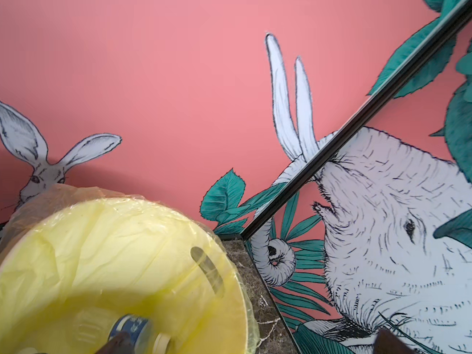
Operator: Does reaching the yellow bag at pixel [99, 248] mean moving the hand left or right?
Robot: left
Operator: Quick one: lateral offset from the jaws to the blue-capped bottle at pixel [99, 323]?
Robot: left by 26.1cm
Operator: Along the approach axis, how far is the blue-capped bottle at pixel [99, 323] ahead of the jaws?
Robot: 22.5cm
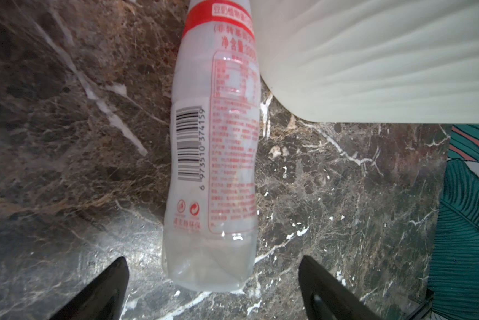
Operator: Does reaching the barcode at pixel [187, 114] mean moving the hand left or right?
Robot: left
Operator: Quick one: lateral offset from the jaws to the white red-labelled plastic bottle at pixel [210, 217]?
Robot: left by 0.1cm
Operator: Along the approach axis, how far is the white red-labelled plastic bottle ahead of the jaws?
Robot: 0.8cm
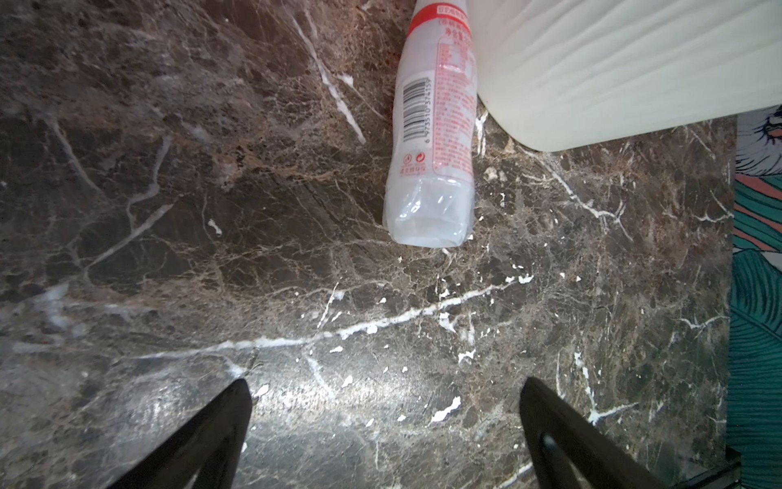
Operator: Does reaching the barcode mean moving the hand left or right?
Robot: right
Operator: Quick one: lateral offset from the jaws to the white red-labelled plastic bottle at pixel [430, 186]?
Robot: right by 2.5cm
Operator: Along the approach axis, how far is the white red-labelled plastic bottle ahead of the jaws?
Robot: 8.4cm
